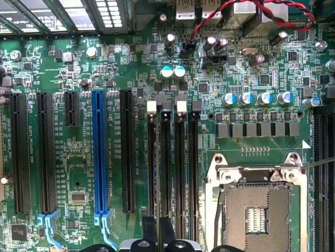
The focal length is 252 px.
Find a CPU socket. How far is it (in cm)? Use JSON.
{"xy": [255, 216], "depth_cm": 18.9}
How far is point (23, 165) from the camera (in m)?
0.189
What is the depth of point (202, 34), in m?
0.187
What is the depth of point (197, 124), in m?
0.189
